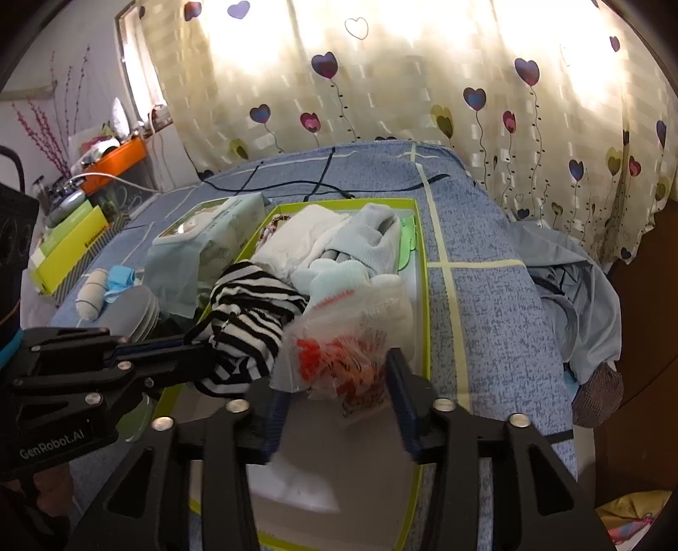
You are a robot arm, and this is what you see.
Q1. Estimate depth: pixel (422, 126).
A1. 17.9in

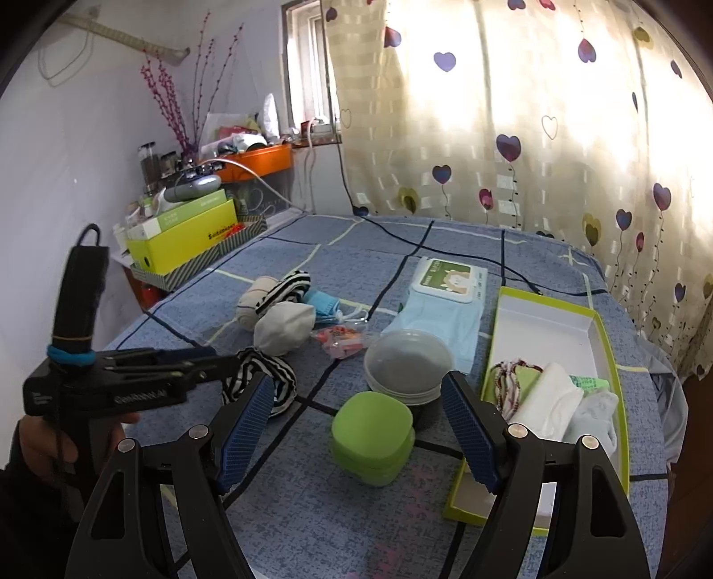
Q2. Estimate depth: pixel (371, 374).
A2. 7.7in

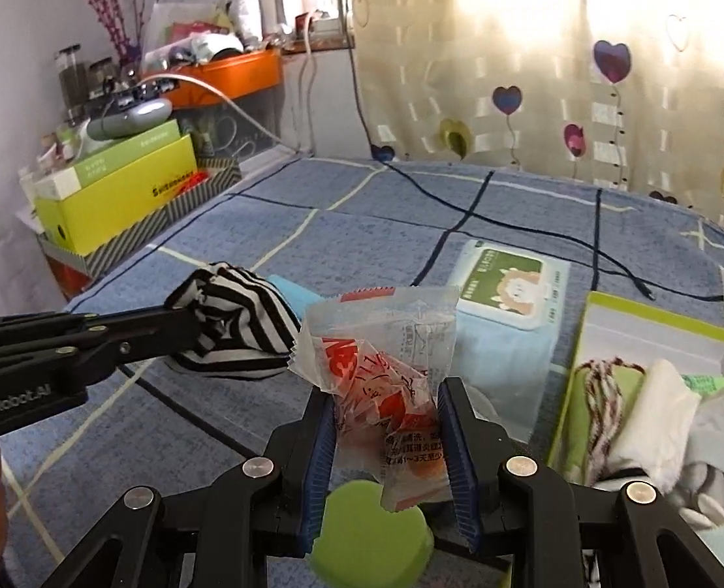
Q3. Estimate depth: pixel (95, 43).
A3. 31.2in

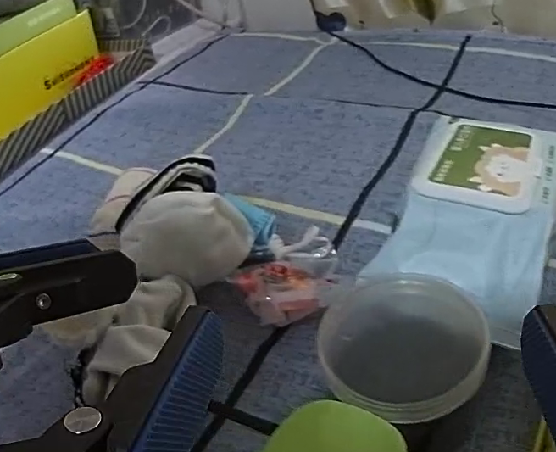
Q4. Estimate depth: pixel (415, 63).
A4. 21.1in

